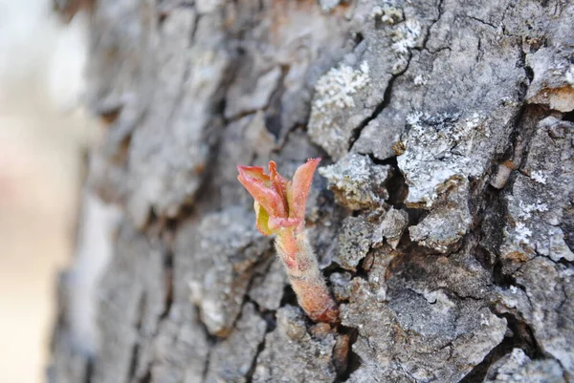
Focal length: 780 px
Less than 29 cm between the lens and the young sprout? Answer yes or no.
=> Yes
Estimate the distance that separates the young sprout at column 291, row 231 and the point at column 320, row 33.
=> 4.6 cm
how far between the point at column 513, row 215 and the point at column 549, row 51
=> 2.7 cm
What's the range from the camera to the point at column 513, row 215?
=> 12.4 cm
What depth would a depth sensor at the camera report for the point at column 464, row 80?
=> 13.1 cm
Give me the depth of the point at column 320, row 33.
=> 14.9 cm
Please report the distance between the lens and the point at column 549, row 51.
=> 12.4 cm
